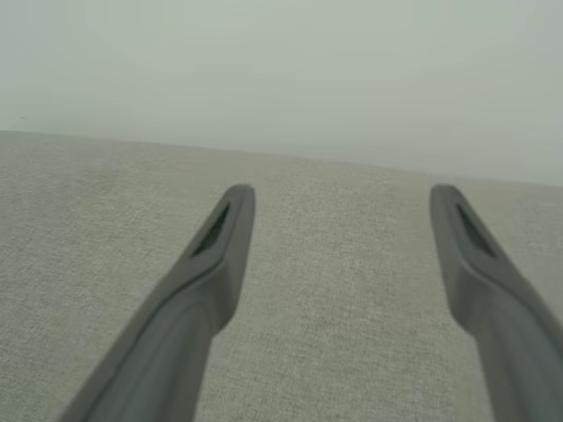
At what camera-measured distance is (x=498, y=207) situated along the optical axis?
385 millimetres

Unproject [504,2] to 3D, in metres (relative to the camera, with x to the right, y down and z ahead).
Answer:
(0.267, -0.251, 0.480)

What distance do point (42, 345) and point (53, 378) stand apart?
0.028 meters

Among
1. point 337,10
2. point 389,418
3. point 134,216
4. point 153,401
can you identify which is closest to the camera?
point 153,401

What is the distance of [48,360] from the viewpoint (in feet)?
0.942

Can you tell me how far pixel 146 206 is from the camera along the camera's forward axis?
0.419 m

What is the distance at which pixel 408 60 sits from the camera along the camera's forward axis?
0.555 metres

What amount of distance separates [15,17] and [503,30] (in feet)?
2.429

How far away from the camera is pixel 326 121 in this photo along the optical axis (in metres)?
0.642

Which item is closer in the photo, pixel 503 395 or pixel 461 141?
pixel 503 395

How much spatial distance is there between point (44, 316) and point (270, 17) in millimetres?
452

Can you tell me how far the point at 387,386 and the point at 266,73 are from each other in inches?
19.40

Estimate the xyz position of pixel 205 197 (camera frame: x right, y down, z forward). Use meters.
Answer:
(-0.070, -0.013, 0.424)

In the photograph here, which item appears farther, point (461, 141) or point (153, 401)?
point (461, 141)

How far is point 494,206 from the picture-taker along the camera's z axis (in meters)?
0.388

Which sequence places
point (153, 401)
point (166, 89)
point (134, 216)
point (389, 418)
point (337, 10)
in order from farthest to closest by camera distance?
1. point (166, 89)
2. point (337, 10)
3. point (134, 216)
4. point (389, 418)
5. point (153, 401)

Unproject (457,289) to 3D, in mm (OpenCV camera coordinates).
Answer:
(34, 15, 83)

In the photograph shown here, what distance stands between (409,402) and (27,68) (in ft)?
2.653

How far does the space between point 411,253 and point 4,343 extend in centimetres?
27.9

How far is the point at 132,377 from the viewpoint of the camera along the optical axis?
0.068 meters

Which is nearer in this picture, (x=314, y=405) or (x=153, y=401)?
(x=153, y=401)

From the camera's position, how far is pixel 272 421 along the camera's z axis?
0.241 meters

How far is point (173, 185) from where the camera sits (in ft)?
1.478
